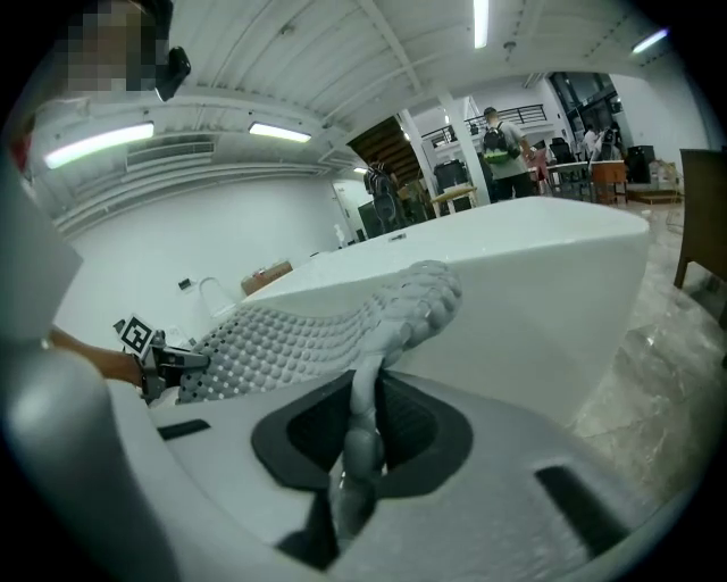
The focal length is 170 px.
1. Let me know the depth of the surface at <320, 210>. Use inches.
Depth: 167.8 in.
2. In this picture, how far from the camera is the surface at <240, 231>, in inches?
That's 103.5 in.
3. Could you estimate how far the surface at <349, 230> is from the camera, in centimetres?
The surface at <349, 230> sits about 511.3 cm away.
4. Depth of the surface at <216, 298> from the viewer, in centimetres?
The depth is 208.2 cm.
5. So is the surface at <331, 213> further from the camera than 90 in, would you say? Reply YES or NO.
YES
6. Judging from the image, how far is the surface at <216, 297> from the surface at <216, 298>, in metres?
0.017 m
